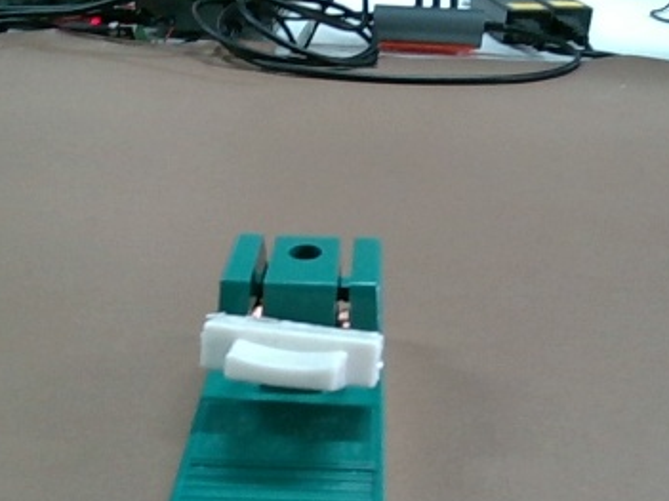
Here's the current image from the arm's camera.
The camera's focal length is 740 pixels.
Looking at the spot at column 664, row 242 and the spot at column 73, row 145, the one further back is the spot at column 73, row 145.
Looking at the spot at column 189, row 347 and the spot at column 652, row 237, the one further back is the spot at column 652, row 237.
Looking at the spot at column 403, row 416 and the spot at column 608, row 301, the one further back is the spot at column 608, row 301.
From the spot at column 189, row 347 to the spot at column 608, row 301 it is 0.15 m.
